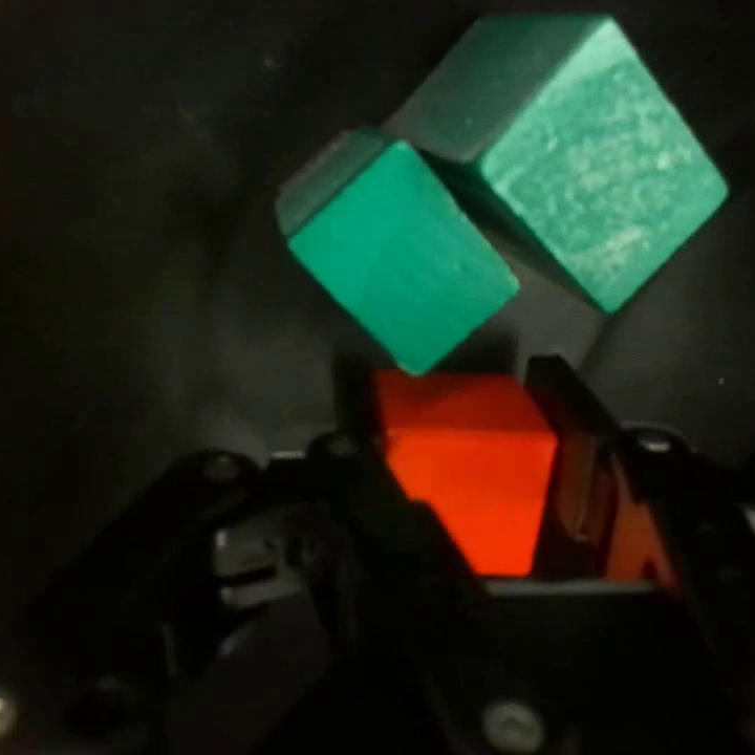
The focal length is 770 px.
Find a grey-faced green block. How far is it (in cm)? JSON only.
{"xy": [384, 237], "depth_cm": 12.0}
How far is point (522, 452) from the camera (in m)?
0.142
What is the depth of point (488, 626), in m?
0.077
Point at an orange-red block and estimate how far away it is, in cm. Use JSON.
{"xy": [472, 444], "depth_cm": 14.0}
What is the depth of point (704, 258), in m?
0.176
